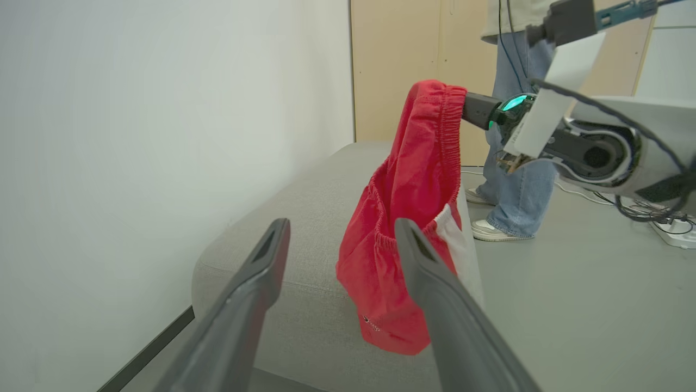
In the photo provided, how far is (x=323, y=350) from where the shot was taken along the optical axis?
1.484ft

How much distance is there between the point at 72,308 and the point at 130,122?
1.458ft

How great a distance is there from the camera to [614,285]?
33.13 inches

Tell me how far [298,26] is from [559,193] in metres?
1.69

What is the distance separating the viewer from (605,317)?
2.403ft

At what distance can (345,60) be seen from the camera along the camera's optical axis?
1759 millimetres

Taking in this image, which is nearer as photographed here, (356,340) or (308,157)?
(356,340)

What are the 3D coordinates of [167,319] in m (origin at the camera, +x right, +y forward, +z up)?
(-0.543, 0.768, -0.337)

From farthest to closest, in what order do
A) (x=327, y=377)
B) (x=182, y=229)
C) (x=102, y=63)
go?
(x=182, y=229) > (x=102, y=63) > (x=327, y=377)

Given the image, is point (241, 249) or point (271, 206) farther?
point (271, 206)

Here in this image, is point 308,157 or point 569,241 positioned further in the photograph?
point 308,157

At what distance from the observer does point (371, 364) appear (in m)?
0.43

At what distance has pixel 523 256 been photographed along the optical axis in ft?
3.32

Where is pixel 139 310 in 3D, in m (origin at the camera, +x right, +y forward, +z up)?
(-0.563, 0.684, -0.276)

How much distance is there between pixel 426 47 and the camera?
1.79 m

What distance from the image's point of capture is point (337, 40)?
1.61 meters

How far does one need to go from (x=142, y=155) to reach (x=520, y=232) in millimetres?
1334

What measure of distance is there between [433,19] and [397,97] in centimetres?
53.8

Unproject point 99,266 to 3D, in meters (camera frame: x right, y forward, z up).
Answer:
(-0.582, 0.587, -0.138)

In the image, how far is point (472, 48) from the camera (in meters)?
1.76

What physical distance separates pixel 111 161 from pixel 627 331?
55.51 inches

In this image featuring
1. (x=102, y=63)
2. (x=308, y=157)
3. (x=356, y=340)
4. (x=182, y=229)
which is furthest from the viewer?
(x=308, y=157)

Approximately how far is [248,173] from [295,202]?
1.439 feet
